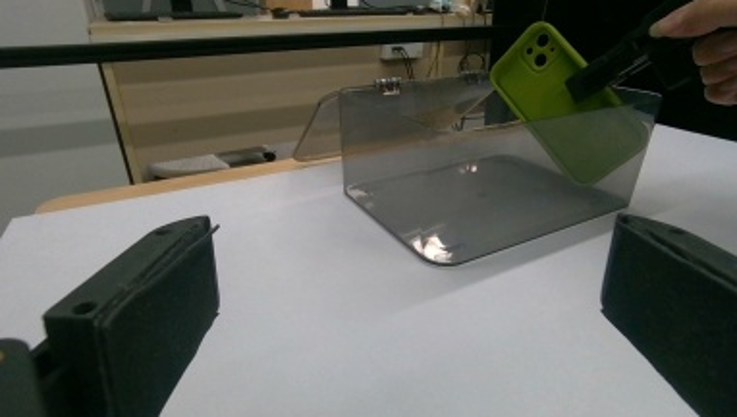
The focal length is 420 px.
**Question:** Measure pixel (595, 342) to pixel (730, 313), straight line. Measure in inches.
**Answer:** 7.1

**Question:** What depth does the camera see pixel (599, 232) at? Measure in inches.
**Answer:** 13.3

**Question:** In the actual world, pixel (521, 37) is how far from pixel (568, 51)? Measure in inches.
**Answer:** 1.9

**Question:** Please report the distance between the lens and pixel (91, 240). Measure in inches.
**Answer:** 13.0

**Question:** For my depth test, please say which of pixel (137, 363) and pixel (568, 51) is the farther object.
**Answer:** pixel (568, 51)

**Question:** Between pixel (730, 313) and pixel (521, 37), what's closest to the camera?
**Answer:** pixel (730, 313)

